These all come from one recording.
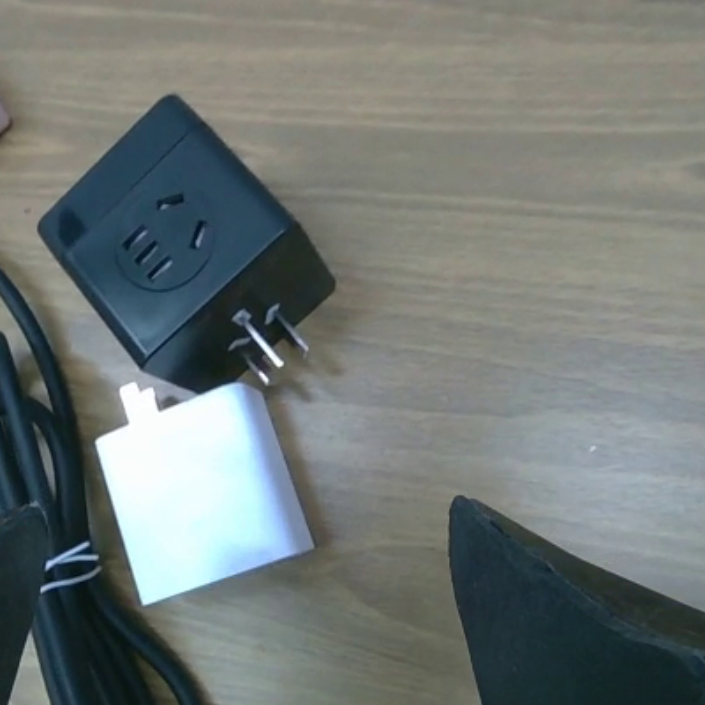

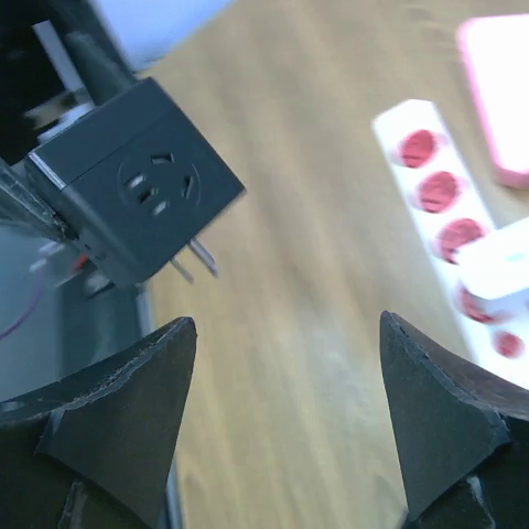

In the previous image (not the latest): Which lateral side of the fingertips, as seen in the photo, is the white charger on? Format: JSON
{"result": "left"}
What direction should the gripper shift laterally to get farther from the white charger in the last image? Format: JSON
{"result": "left"}
